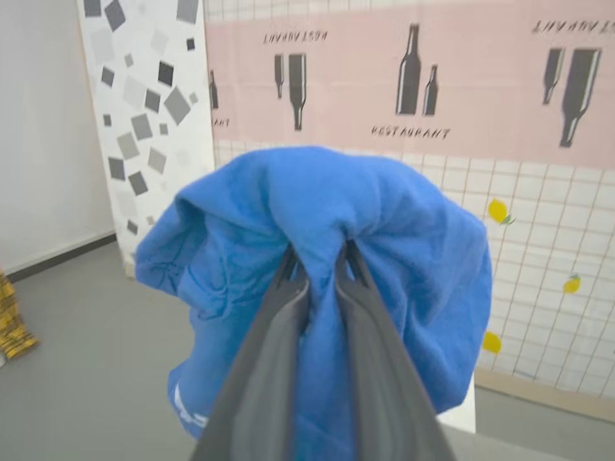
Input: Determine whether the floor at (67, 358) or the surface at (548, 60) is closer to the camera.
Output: the surface at (548, 60)
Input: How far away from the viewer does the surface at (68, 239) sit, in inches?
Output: Estimated at 58.1 in.
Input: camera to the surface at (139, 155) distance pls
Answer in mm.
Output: Close to 1048 mm.
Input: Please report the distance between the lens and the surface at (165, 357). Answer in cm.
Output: The camera is 96.5 cm from the surface at (165, 357).
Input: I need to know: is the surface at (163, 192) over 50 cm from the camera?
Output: yes
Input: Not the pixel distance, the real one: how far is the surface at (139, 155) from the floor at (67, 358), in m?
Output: ~0.682 m
